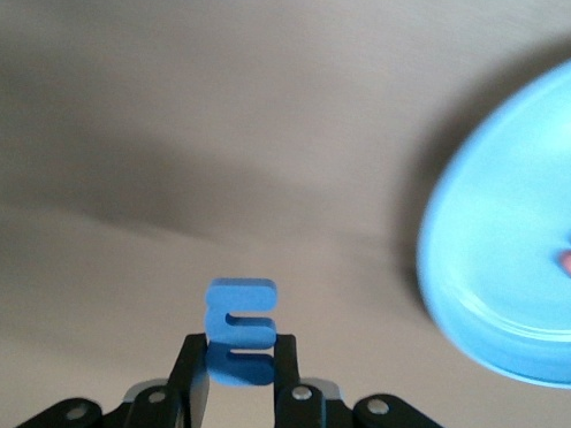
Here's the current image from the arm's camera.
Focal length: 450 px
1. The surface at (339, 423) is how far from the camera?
0.114 metres
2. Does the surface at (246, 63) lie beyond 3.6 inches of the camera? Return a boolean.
true
